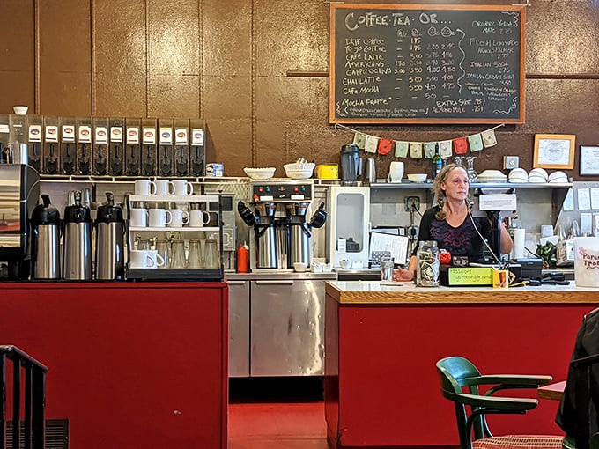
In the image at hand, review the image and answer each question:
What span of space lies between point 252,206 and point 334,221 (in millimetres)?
681

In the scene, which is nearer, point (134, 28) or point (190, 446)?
point (190, 446)

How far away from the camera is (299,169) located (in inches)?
249

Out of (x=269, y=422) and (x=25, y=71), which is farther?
(x=25, y=71)

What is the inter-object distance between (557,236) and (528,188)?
476 mm

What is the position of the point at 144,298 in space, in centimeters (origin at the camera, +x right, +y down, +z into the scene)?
(-74, 35, 377)

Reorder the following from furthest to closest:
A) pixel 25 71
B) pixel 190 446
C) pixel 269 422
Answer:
pixel 25 71 → pixel 269 422 → pixel 190 446

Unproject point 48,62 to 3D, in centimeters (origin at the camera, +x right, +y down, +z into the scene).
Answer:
(-211, -137, 665)

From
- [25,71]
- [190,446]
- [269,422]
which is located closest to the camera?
[190,446]

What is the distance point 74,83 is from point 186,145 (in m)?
1.21

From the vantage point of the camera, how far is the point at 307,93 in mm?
6809

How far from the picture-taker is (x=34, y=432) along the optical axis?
2.82m

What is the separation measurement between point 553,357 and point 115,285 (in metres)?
2.20

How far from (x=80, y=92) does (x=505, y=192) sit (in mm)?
3674

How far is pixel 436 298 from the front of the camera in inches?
157

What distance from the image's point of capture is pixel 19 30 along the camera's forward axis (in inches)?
261

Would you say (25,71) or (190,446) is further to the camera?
(25,71)

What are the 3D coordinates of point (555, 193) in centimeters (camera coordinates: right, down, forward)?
(221, -27, 684)

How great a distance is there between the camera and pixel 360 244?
6.45 m

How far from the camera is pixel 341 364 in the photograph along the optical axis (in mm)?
4004

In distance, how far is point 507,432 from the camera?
398cm

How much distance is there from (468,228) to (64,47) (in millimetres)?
3878

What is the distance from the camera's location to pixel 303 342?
19.8 ft
